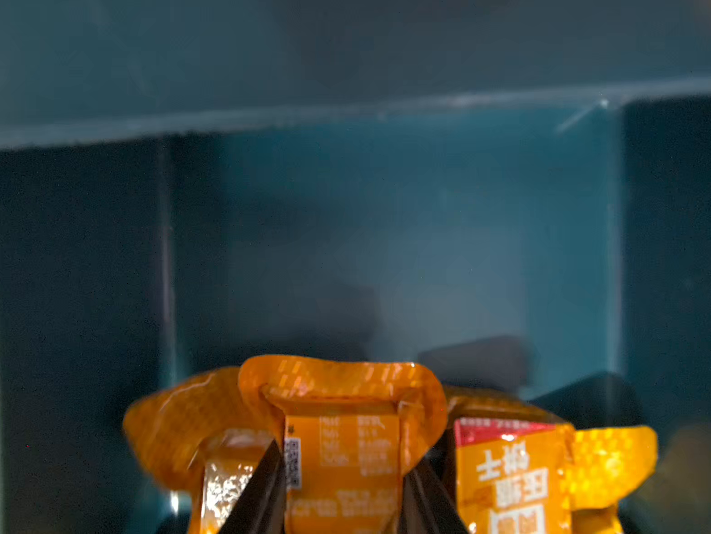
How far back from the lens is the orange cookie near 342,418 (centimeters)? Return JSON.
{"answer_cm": 7.4}

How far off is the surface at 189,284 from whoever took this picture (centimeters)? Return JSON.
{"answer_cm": 11.0}

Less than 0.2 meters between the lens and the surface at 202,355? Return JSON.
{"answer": true}

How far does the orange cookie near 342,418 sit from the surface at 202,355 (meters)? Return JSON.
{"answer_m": 0.064}

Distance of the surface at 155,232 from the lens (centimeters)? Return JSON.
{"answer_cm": 10.8}

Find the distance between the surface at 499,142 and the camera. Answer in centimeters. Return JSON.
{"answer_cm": 11.5}

